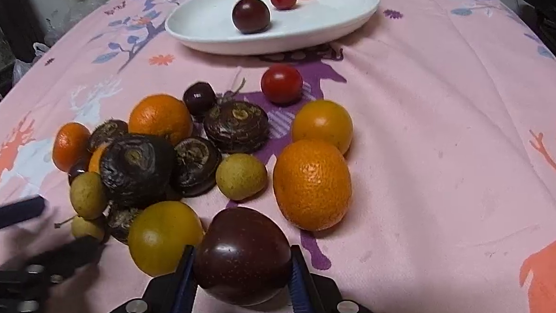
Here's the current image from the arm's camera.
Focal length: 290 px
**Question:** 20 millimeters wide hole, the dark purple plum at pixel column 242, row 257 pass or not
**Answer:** no

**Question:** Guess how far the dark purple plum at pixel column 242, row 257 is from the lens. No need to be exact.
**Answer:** 10 centimeters

